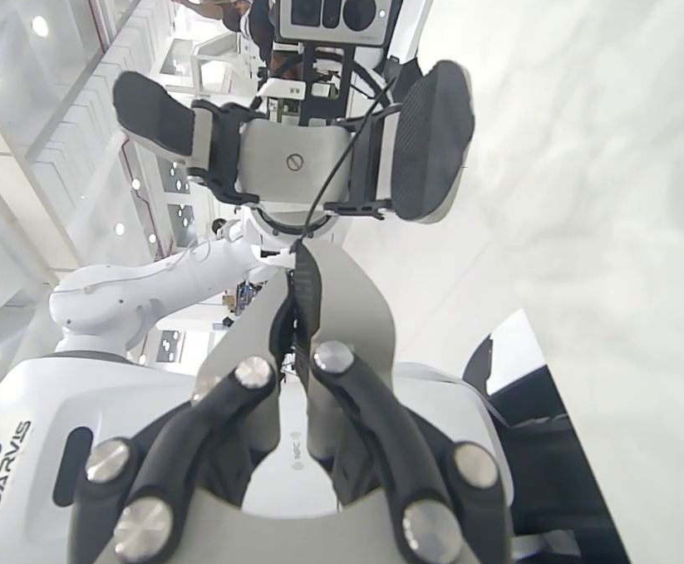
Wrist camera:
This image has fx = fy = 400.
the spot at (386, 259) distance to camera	279.2 cm
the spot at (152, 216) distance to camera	558.1 cm
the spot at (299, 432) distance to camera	42.5 cm
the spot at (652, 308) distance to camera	20.2 cm
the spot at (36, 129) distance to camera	383.2 cm
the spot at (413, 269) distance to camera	233.5 cm
